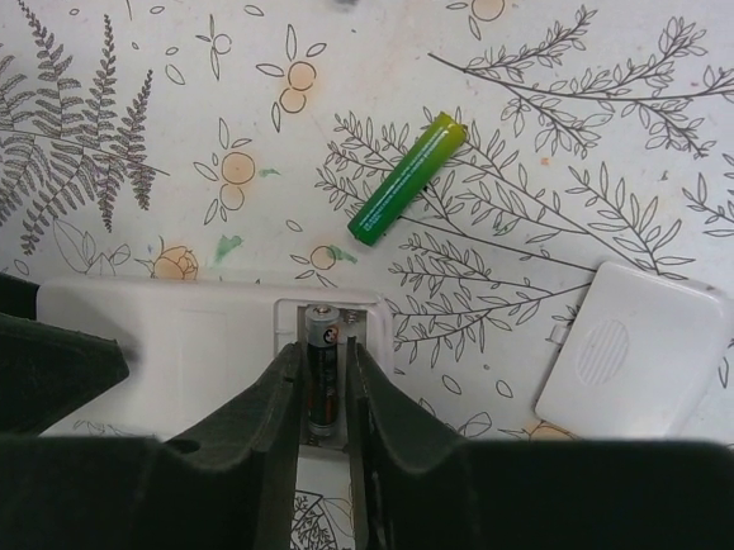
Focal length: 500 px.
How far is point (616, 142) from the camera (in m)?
0.132
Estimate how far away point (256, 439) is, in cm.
7.9
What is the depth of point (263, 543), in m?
0.062
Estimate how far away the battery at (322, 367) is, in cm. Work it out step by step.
Actual span ~ 4.1 cm
Edges: (322, 304), (322, 436)
Span in the image = 436 - 304 = 132 px
Distance = focal length * actual span / span in the image = 500 * 4.1 / 132 = 15.5 cm
